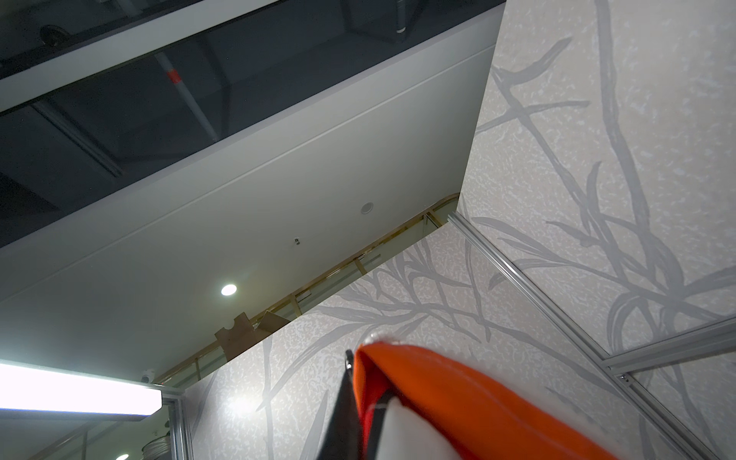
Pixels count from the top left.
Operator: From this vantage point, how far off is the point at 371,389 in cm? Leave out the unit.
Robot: 7.8
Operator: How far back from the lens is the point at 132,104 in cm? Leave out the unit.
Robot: 174.2
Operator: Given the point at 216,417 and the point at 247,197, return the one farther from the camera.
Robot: point at 247,197
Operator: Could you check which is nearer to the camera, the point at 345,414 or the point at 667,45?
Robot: point at 345,414
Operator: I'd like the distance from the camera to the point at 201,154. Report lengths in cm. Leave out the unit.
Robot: 147.2
